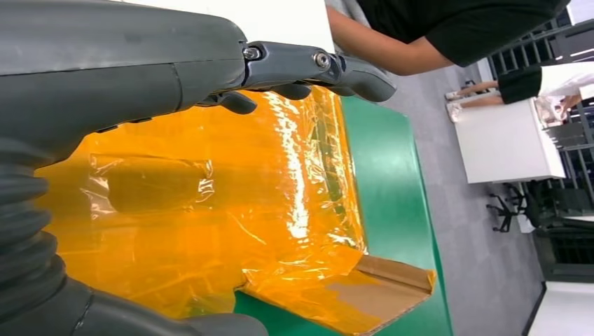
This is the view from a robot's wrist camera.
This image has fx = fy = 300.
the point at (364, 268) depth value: 33.5cm
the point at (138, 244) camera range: 19.6cm
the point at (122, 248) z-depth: 18.9cm
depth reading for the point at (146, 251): 20.0cm
